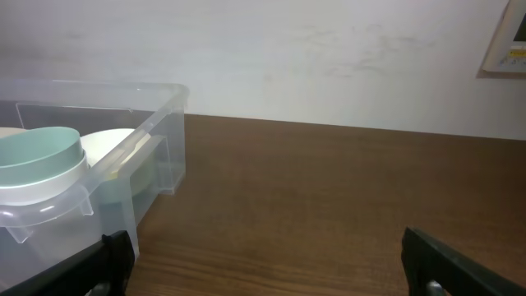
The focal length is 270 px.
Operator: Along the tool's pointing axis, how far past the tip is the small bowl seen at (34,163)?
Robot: approx. 12.2 cm
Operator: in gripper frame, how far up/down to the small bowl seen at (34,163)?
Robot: 3.3 cm down
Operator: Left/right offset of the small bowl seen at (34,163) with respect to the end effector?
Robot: 19.0 cm to the left
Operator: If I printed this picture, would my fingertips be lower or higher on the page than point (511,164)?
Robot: lower
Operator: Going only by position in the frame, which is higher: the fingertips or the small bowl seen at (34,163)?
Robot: the small bowl seen at (34,163)
